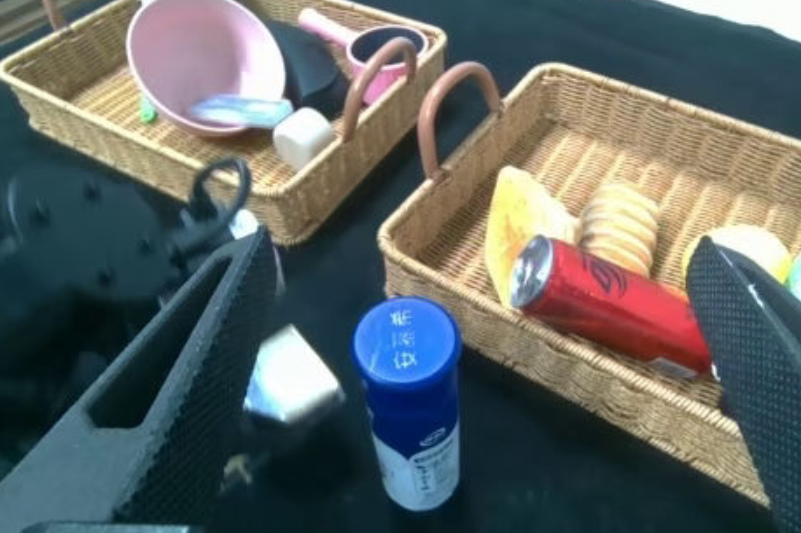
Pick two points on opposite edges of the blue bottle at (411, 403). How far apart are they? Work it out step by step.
Real span ≈ 4.3 cm
Opposite edges: (366, 403), (457, 403)
Span in the image = 457 - 366 = 91 px
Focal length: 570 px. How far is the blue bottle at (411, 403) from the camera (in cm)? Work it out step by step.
Distance = focal length * real span / span in the image = 570 * 4.3 / 91 = 26.9 cm
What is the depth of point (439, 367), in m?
0.245
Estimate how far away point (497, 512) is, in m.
0.370
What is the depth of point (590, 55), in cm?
69.4
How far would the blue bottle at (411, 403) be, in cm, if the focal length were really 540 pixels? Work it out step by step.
Distance = focal length * real span / span in the image = 540 * 4.3 / 91 = 25.5 cm
